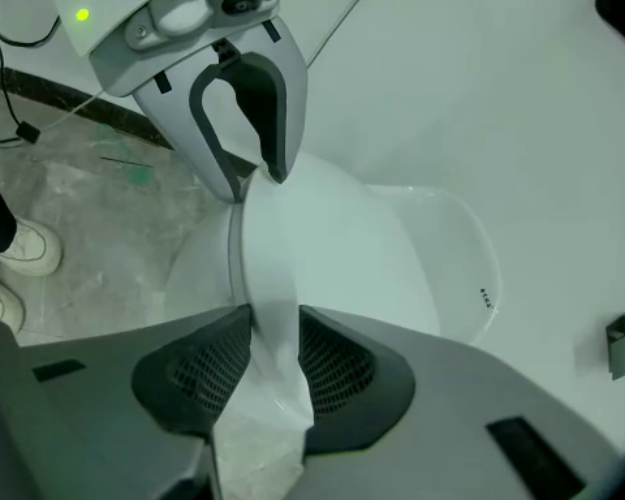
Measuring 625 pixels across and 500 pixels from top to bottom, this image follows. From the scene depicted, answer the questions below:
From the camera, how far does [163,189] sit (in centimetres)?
43.3

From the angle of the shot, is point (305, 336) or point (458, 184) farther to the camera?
point (458, 184)

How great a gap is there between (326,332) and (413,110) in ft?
2.791

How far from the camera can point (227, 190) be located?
12.0cm

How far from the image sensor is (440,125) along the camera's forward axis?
690 millimetres

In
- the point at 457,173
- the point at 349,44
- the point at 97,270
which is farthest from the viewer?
the point at 457,173

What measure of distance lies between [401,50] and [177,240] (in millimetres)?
848

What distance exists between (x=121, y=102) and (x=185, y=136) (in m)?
0.549

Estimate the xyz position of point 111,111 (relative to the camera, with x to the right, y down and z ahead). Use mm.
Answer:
(-525, -351, 269)

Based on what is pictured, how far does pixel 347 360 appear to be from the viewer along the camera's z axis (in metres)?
0.081

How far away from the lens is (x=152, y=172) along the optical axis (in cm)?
41.0

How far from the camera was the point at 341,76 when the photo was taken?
43.9 centimetres

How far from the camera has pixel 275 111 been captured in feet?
0.335

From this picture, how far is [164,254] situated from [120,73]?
1.626 feet

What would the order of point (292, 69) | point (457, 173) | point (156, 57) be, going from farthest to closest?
point (457, 173), point (292, 69), point (156, 57)

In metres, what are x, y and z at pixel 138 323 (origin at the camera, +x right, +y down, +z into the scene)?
(-0.394, 0.194, 0.352)

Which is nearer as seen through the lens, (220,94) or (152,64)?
(152,64)

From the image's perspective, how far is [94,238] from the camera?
27.7 centimetres

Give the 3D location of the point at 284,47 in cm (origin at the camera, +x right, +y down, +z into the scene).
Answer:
(-1.1, -11.5, 7.6)

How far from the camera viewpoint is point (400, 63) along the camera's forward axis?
42.0 cm

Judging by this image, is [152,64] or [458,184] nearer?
[152,64]

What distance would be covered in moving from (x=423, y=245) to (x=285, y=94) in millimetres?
456

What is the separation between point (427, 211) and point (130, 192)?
0.752 meters
